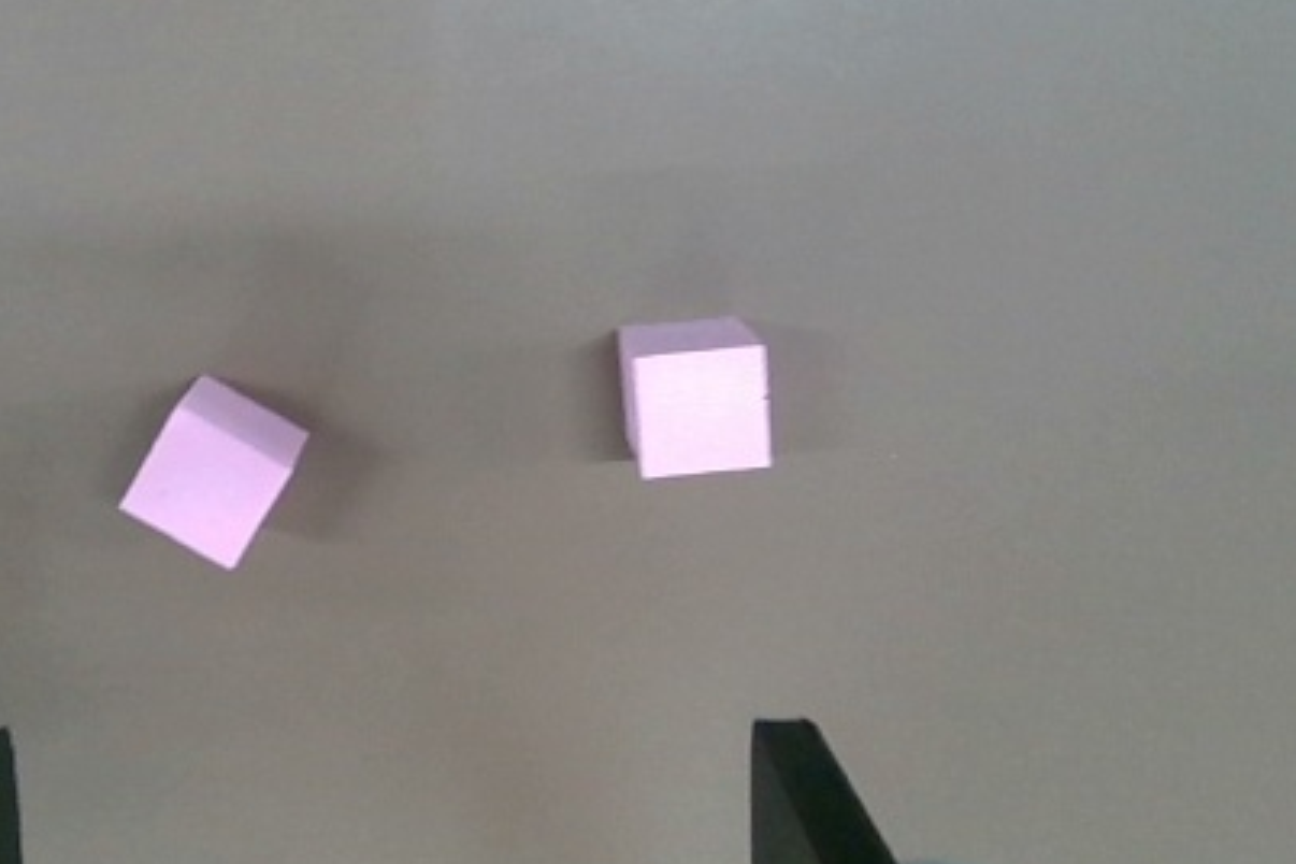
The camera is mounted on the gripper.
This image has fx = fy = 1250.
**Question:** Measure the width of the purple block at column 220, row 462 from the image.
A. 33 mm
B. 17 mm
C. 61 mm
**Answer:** C.

